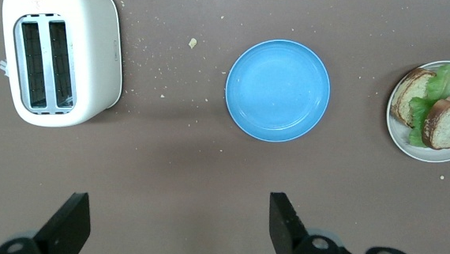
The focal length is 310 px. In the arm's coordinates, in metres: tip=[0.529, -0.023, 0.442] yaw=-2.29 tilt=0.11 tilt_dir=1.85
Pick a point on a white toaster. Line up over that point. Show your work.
White toaster: pixel (61, 30)
Spot straight below the gripper: (208, 73)
Offset right in the picture ≈ -0.224 m
Offset up in the picture ≈ 0.091 m
Picture right, in the arm's axes = (cos(yaw), sin(yaw)) = (cos(-2.29), sin(-2.29)) = (-0.659, -0.752)
Picture up, in the arm's axes = (-sin(yaw), cos(yaw)) = (0.752, -0.659)
Move = offset right × picture right + offset up × picture up = -0.224 × (-0.659, -0.752) + 0.091 × (0.752, -0.659) = (0.216, 0.108) m
New position = tip + move = (0.529, -0.023) + (0.216, 0.108) = (0.745, 0.085) m
Distance to move = √(0.216² + 0.108²) = 0.241 m
Lined up already (within 0.02 m)? 0.241 ≥ 0.02, so no
